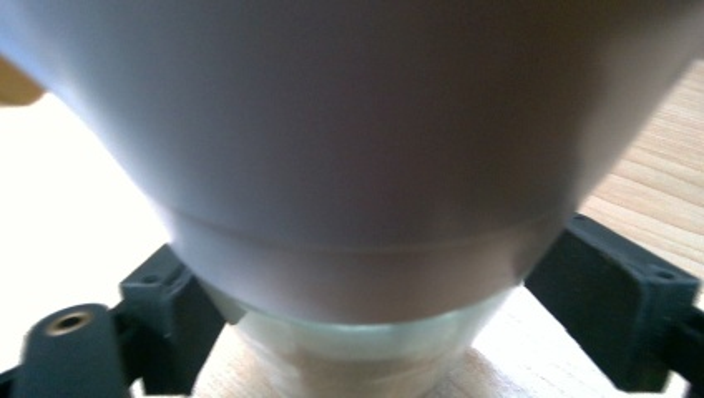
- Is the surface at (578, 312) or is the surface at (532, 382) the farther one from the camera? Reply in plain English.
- That's the surface at (532, 382).
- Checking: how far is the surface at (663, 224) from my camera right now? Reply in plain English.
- Roughly 16 cm from the viewpoint.
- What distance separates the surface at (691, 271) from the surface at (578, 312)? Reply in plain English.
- Around 11 cm.
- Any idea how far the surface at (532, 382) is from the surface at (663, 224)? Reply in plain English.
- About 10 cm.
